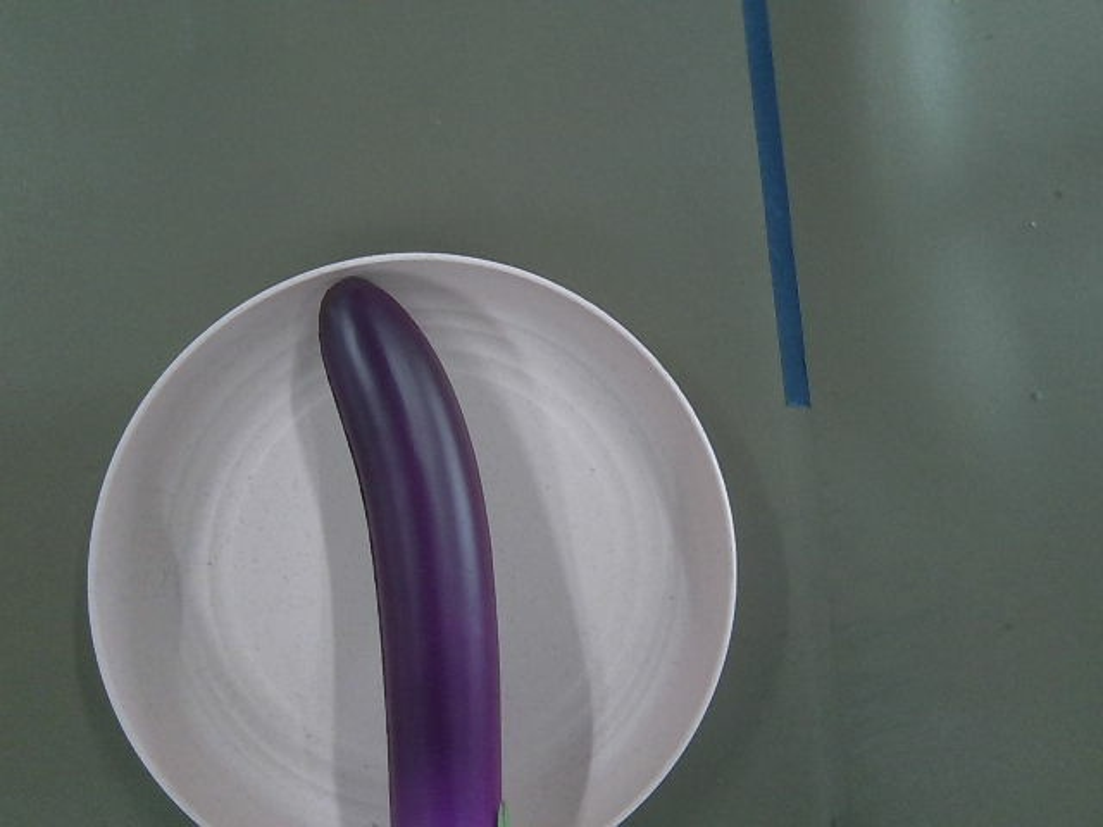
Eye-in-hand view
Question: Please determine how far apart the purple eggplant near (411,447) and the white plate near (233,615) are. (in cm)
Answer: 10.1 cm.

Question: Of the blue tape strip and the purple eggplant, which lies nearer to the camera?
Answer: The purple eggplant.

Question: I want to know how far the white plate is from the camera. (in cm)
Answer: 29.9 cm.

